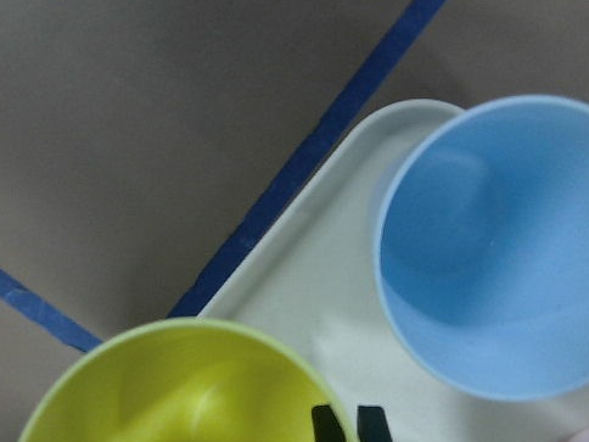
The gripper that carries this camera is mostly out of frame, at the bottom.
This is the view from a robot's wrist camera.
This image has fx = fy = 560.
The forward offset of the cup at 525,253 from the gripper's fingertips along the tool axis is 3.9cm.
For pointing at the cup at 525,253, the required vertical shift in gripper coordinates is up.
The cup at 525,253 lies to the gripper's right.
